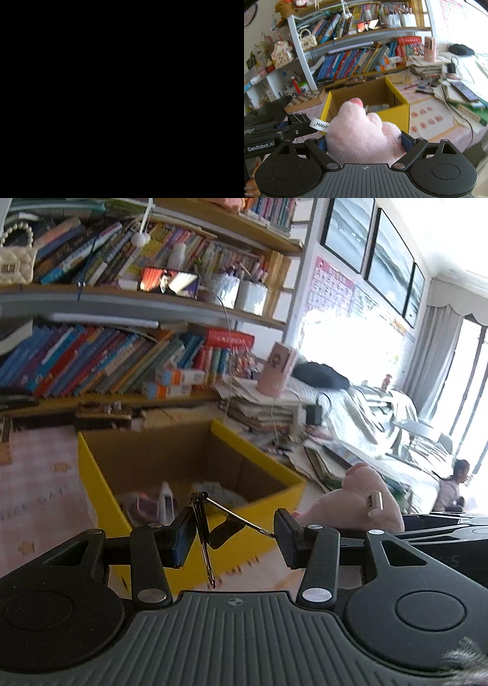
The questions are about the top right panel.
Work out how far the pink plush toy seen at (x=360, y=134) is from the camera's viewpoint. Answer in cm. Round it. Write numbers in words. Nine centimetres.
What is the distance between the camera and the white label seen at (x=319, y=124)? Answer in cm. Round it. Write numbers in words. Ten centimetres.
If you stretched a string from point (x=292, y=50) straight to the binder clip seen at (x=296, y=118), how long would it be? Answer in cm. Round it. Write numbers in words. Seventy-one centimetres.
